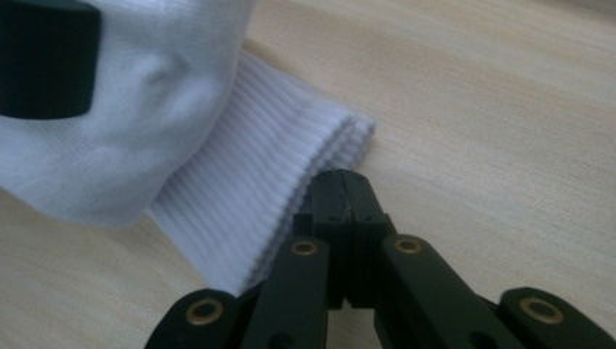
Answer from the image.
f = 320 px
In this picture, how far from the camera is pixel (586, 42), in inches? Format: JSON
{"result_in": 4.4}
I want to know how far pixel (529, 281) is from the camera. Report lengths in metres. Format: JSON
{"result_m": 0.102}
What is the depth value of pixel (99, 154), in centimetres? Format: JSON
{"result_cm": 8.5}
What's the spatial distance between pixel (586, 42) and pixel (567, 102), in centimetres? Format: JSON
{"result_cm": 2.3}
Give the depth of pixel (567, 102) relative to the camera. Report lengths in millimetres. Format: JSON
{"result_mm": 110}
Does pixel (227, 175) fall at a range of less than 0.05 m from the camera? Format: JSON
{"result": false}
